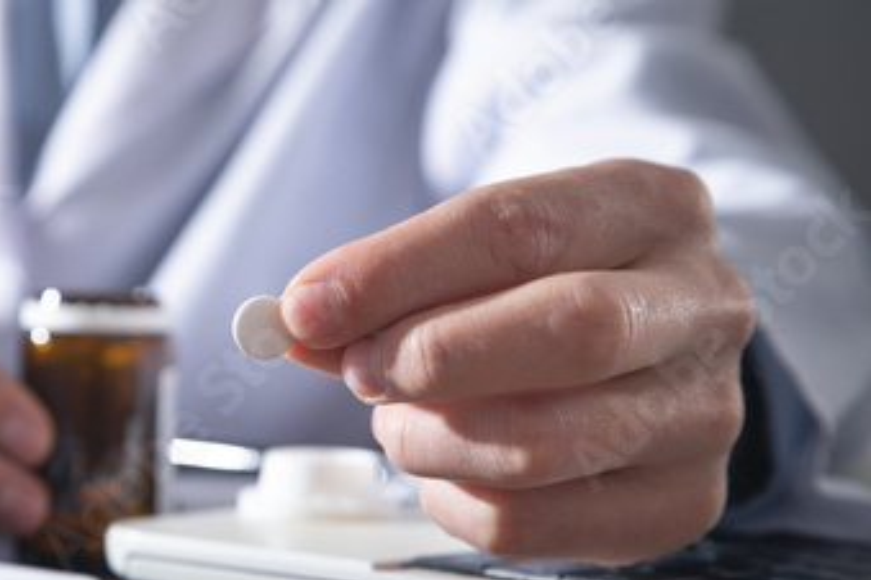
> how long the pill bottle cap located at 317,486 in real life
4.4 centimeters.
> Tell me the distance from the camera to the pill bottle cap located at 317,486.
57.5 centimeters.
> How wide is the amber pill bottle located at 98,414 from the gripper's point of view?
3.9 centimeters.
